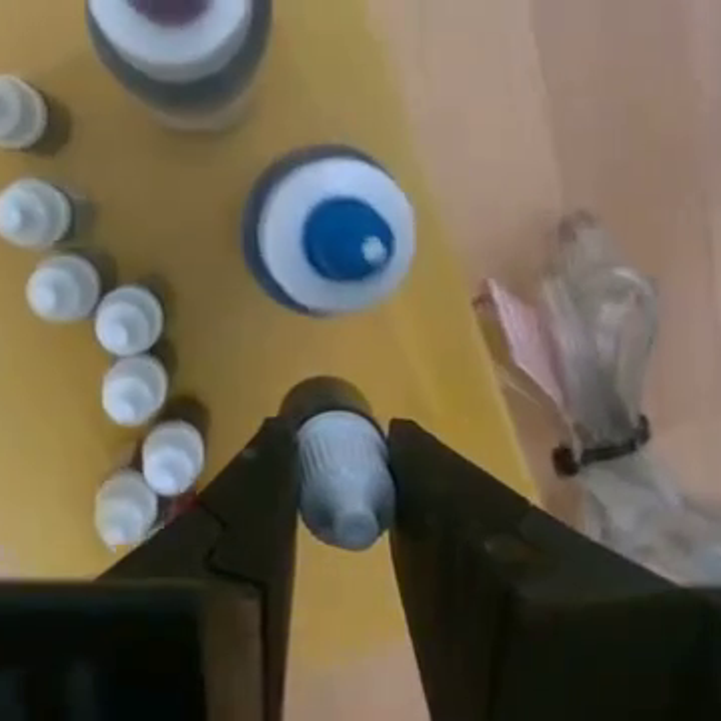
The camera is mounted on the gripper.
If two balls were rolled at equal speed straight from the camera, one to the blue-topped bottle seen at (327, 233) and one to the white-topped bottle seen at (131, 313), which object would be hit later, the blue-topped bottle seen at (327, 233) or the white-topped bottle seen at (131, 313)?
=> The white-topped bottle
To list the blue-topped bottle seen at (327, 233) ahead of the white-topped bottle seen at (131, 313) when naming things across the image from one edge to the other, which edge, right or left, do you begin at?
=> Right
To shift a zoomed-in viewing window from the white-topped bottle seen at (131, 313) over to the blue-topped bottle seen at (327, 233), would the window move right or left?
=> Right
